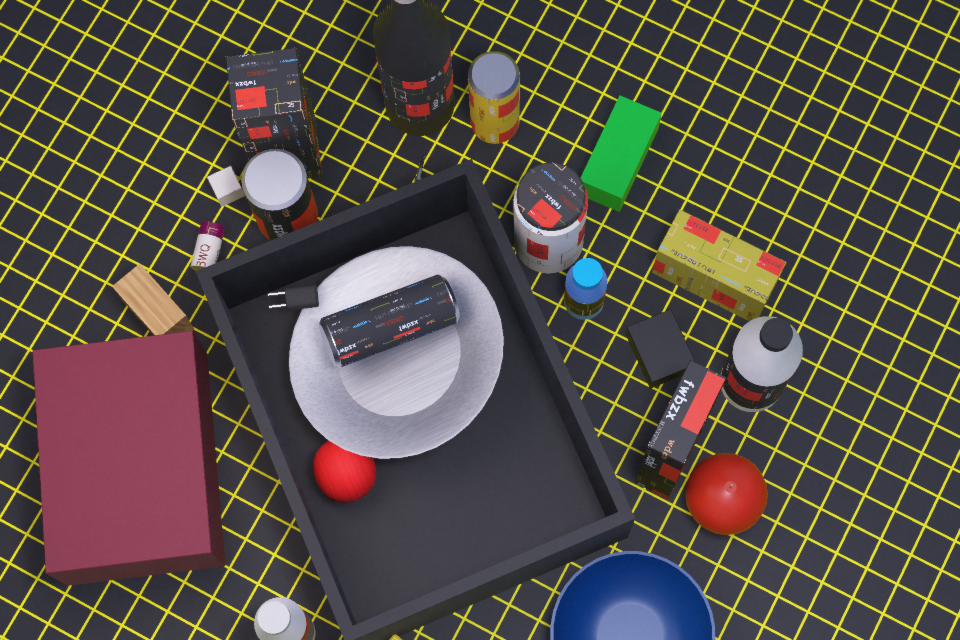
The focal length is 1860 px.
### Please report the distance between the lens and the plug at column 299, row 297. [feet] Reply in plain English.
Its depth is about 6.2 feet.

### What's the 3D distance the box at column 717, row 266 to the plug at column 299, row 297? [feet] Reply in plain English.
It's about 1.4 feet.

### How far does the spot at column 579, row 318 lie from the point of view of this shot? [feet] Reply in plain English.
Depth: 6.4 feet.

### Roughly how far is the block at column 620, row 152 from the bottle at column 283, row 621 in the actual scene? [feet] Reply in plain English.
Best guess: 2.0 feet.

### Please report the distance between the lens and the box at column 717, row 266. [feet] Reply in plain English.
It's roughly 6.2 feet from the lens.

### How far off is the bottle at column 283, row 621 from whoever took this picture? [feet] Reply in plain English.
Looks like 5.7 feet.

